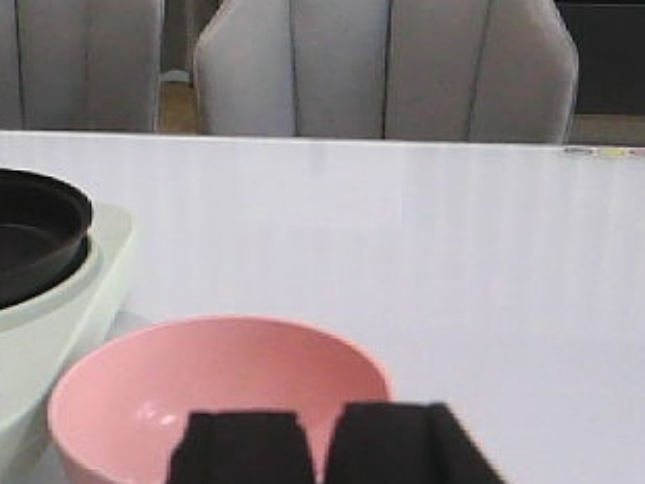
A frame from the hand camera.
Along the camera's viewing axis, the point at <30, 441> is 15.6 in out.
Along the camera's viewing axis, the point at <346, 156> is 34.7 in out.
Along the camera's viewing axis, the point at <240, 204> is 30.0 in out.
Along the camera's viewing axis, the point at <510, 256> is 26.9 in out.
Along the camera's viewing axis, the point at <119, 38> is 68.4 in out.
